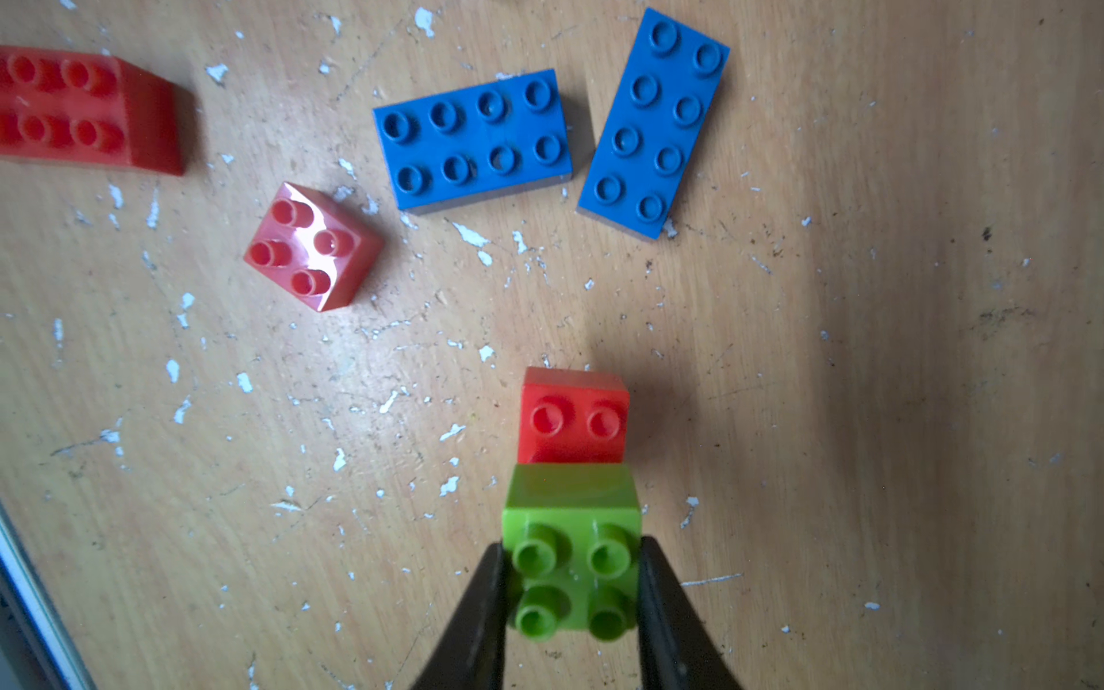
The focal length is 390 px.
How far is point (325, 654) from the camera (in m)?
0.19
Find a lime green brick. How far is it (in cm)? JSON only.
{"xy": [572, 506], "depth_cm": 8.3}
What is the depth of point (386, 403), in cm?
16.9
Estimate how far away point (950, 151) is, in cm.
15.6
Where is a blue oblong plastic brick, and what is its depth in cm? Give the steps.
Position in the image: (676, 61)
Endpoints: (610, 109), (696, 140)
Apparent size = √((696 − 610)² + (140 − 109)²) = 91 px
Real size ≈ 3.1 cm
Distance = focal length × real size / apparent size = 390 × 3.1 / 91 = 13.3 cm
